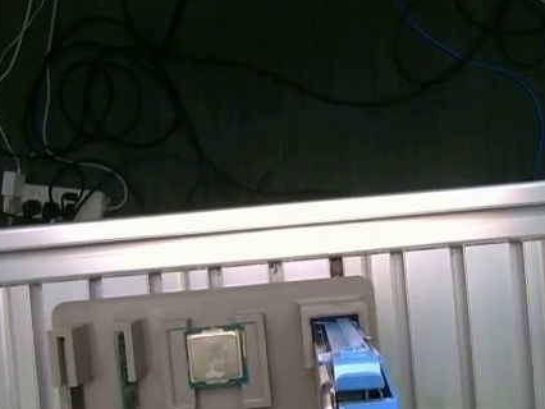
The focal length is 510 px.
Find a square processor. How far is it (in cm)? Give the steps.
Location: (215, 352)
Edge pixels: (213, 329), (218, 385)
Apparent span = √((218 - 213)² + (385 - 329)²) = 56 px
Physical span ≈ 3.5 cm
Depth = focal length × physical span / apparent span = 510 × 3.5 / 56 = 31.9 cm
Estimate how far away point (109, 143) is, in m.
1.147
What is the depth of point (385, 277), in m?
0.331
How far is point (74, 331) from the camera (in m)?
0.303
